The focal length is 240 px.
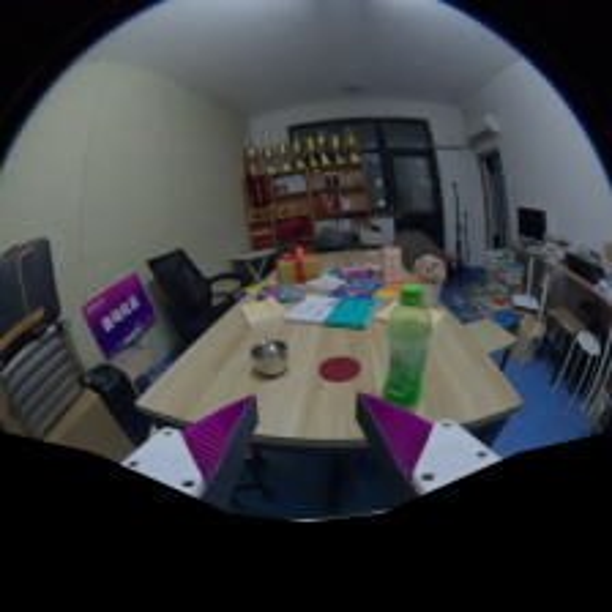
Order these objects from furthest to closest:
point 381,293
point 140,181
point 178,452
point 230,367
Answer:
point 140,181
point 381,293
point 230,367
point 178,452

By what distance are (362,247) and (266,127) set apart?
259.7 cm

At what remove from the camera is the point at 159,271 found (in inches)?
62.85

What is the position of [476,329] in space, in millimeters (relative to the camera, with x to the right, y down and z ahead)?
(1019, 148, 1165)

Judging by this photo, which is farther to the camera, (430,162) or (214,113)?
(430,162)

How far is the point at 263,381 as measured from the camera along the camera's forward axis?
1.635 feet

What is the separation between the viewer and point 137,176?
1.41 m

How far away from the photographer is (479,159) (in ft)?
8.19

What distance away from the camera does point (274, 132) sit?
3.10 m

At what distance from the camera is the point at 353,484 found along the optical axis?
89.5 cm

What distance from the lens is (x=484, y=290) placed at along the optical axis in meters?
2.02

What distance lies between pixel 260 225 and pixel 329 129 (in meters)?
1.92

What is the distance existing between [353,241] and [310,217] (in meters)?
0.92

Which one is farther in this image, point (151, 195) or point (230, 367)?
point (151, 195)

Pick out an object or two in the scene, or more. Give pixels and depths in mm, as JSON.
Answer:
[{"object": "flat red paper-like sheet", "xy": [340, 364], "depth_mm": 519}, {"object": "table", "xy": [315, 405], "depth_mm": 410}, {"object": "small shiny metal bowl", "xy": [269, 356], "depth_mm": 530}, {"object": "translucent green plastic bottle", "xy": [408, 351], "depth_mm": 297}]

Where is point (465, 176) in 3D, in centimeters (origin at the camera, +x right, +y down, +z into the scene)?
(253.4, -205.6, 273.7)

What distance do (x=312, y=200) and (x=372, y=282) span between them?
108.33 inches

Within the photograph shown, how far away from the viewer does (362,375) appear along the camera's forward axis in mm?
472
